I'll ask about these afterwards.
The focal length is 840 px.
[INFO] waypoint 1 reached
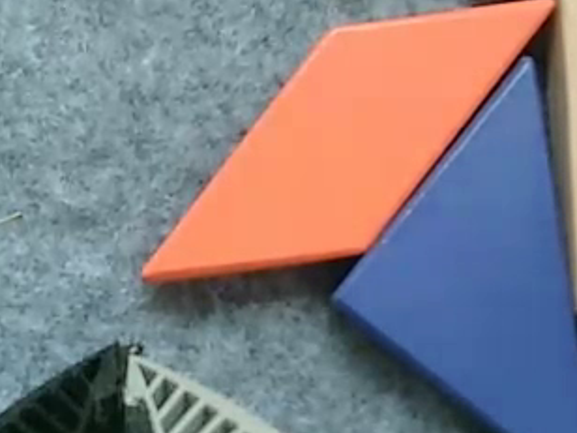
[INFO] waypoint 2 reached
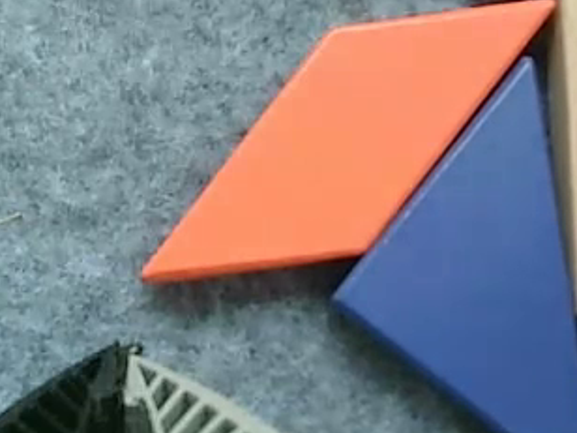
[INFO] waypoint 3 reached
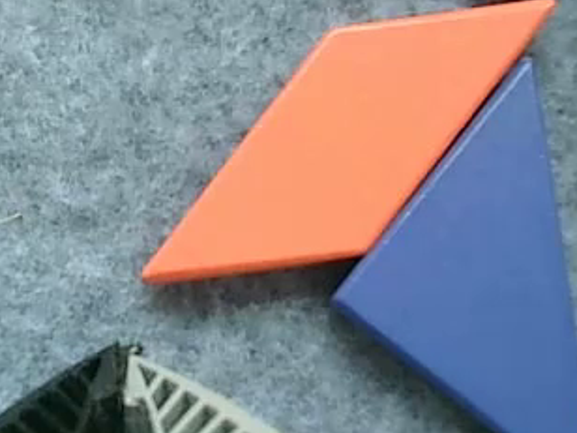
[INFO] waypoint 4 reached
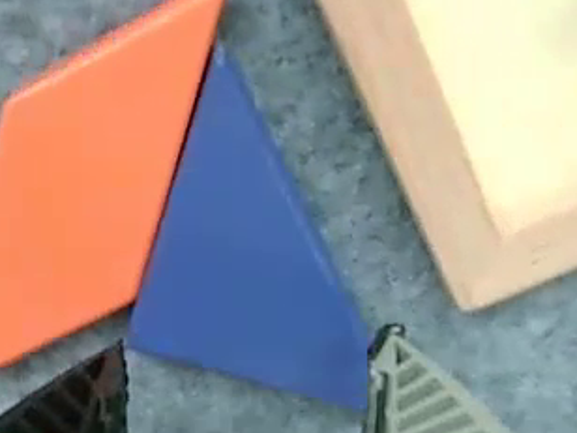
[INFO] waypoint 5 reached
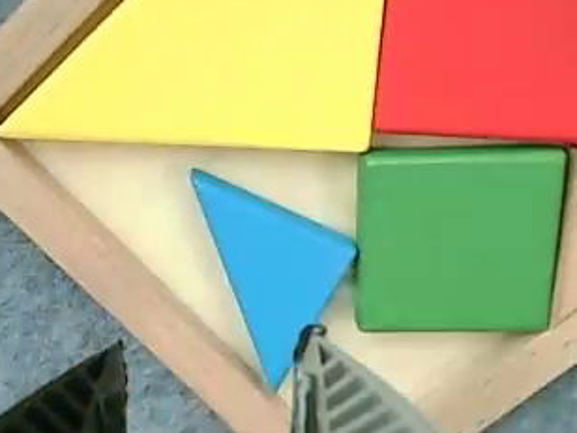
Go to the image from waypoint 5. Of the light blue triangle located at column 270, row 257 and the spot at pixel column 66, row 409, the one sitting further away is the light blue triangle located at column 270, row 257.
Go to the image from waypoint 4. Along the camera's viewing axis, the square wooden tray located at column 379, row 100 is 120 millimeters out.
